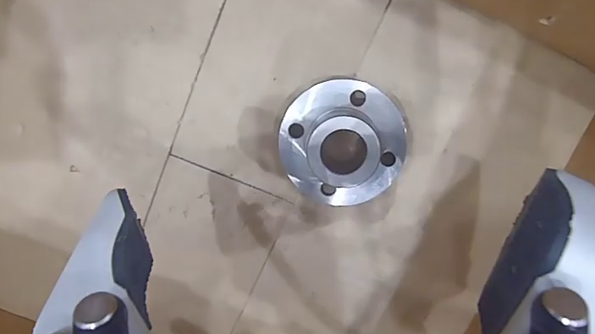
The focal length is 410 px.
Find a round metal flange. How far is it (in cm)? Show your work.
Pixel: (342, 144)
Edge pixels: (278, 142), (405, 142)
Size in the image = 405 − 278 = 127 px
Real size ≈ 5.3 cm
Distance from the camera = focal length × real size / size in the image = 410 × 5.3 / 127 = 17.1 cm
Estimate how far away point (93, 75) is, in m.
0.165
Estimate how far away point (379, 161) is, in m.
0.171
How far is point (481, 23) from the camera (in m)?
0.165
